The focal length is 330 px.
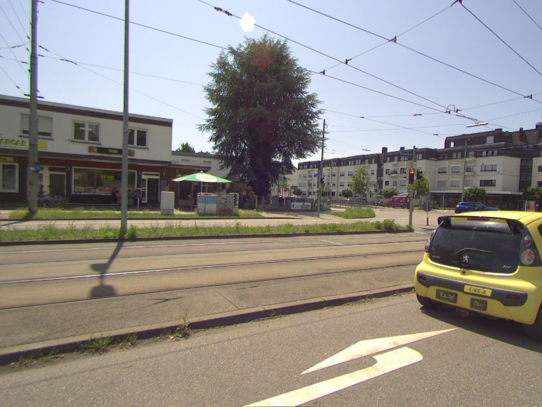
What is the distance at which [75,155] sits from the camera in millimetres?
24263

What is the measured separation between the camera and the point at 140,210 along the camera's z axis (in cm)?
2120

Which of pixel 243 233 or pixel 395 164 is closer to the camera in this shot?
pixel 243 233

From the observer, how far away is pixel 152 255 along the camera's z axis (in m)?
7.66

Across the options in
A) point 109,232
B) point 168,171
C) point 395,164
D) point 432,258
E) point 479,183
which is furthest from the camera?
point 395,164

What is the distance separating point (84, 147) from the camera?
24468 mm

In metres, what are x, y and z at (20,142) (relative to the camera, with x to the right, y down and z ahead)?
(-16.55, -3.86, 22.69)

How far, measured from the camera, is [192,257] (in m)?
7.55

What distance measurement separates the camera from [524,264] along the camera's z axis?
3677mm

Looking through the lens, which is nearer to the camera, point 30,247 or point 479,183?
point 30,247

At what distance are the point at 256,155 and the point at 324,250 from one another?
98.0 feet

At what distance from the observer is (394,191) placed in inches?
2936

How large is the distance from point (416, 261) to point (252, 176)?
30.3 m

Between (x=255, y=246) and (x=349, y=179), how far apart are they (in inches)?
2810

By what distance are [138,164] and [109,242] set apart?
20417 mm

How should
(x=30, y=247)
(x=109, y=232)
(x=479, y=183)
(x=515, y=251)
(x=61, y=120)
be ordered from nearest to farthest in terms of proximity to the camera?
(x=515, y=251), (x=30, y=247), (x=109, y=232), (x=61, y=120), (x=479, y=183)

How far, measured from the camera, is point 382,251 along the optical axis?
30.6 feet

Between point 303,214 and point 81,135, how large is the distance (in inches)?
823

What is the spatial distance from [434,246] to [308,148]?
37.4 metres

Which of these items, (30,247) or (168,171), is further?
(168,171)

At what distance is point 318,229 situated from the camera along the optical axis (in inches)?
524

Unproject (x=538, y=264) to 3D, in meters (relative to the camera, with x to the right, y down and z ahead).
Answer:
(3.08, 0.67, 3.72)

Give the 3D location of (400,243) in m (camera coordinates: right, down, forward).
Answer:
(4.34, 1.28, 10.99)
